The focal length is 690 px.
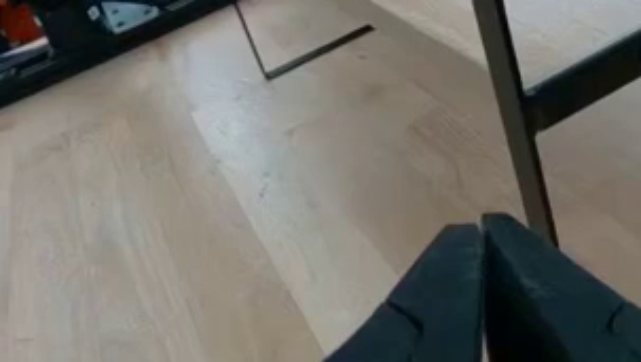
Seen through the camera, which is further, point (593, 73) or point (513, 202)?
point (513, 202)

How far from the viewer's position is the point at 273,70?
0.563 meters

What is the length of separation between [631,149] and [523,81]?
224 millimetres

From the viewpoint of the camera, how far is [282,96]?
51.9cm

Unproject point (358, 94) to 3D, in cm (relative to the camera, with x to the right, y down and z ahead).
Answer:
(2.8, -6.2, 48.2)

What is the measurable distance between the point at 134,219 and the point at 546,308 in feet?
1.320

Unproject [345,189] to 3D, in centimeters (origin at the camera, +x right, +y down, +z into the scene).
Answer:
(1.6, 0.4, 39.4)

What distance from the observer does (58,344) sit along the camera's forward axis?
37.3 centimetres

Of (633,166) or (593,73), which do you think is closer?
(593,73)

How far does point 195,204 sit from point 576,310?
0.381m

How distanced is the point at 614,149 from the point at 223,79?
1.126 ft

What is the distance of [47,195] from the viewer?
0.514 meters

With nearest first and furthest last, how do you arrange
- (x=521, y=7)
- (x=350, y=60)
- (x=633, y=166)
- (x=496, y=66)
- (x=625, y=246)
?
1. (x=496, y=66)
2. (x=521, y=7)
3. (x=625, y=246)
4. (x=633, y=166)
5. (x=350, y=60)

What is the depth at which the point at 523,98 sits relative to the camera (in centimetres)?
14.3

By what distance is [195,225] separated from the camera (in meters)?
0.417

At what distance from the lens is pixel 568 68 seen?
144mm

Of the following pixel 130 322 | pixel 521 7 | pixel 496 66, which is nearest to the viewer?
pixel 496 66

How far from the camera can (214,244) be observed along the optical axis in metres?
0.395

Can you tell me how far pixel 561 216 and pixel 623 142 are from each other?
0.063 metres

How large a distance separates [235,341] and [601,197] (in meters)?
0.185

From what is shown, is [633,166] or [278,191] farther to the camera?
[278,191]

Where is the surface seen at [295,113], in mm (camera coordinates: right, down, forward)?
(-16, -49, 490)

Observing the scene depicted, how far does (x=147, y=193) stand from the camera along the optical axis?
467mm
